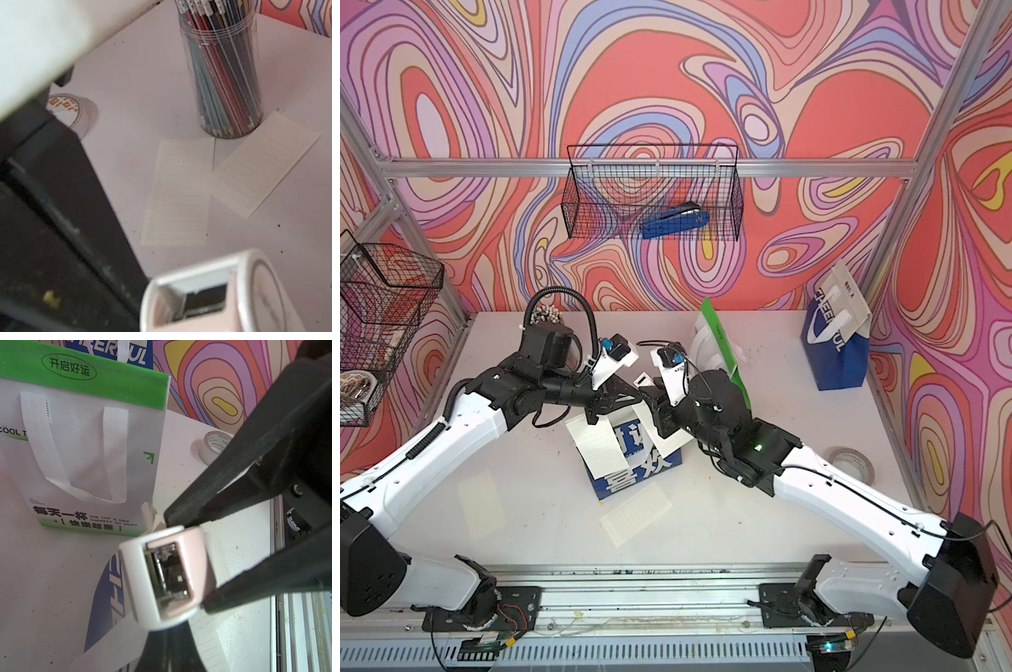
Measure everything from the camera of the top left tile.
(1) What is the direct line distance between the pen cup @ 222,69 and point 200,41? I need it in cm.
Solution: 3.9 centimeters
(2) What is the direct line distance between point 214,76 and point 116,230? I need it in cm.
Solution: 36.6 centimeters
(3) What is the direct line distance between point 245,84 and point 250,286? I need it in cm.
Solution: 41.4 centimeters
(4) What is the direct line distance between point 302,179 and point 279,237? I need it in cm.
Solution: 7.5 centimeters
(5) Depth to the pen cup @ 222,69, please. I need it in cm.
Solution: 46.0 centimeters
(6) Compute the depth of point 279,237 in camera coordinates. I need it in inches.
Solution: 17.2 inches
